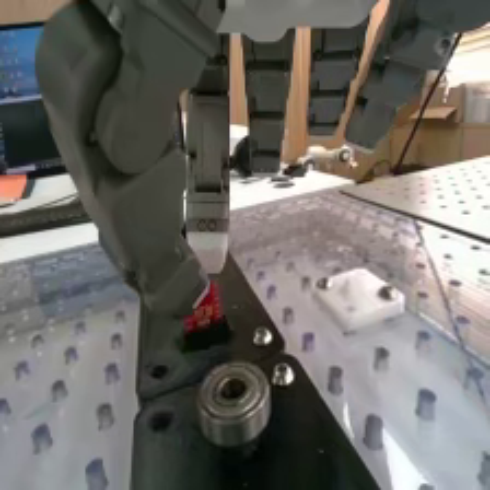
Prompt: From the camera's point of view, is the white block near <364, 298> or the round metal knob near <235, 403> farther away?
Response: That would be the white block.

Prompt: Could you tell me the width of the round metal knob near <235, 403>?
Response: 2.3 cm

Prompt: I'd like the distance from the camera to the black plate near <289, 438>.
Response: Maybe 9.8 cm.

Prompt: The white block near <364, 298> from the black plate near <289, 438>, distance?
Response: 8.9 cm

